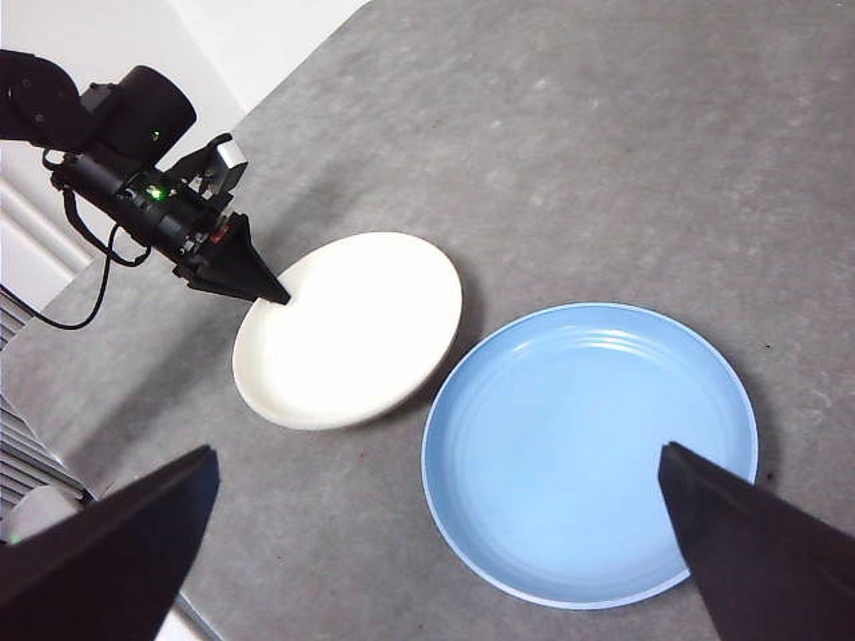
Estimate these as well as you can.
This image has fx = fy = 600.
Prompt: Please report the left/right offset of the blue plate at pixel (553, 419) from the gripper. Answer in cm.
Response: Roughly 7.5 cm to the right for the blue plate at pixel (553, 419).

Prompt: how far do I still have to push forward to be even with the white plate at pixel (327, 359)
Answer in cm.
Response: Close to 34.4 cm.

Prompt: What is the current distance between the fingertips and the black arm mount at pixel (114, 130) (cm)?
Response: 43.4 cm.

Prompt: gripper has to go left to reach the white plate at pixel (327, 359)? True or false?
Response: True.

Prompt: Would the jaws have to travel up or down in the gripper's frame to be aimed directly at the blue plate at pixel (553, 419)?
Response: To aim directly at the blue plate at pixel (553, 419), the end effector must shift, in its own frame, down.

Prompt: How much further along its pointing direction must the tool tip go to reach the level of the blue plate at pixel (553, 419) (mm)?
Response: Something like 239 mm.

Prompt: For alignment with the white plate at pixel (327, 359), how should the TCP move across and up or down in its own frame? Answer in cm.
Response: Aligning the claw with the white plate at pixel (327, 359) in gripper coordinates takes 9.0 cm to the left and 13.8 cm down.

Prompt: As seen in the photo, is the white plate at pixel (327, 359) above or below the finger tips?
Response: The white plate at pixel (327, 359) appears above the finger tips in the photo.

